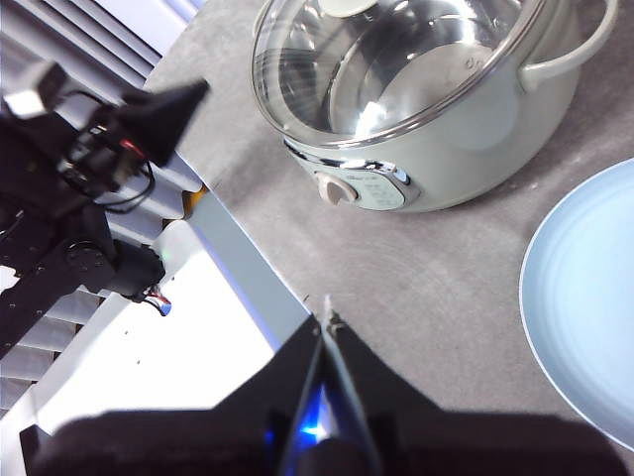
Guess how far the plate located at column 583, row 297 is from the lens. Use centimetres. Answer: 31 centimetres
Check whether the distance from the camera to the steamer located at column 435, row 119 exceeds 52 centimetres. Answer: no
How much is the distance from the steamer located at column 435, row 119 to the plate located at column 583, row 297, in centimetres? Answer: 16 centimetres
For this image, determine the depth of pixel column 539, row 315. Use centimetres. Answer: 31 centimetres
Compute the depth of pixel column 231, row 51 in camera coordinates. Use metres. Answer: 0.65 metres
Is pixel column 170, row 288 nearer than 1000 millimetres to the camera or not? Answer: yes
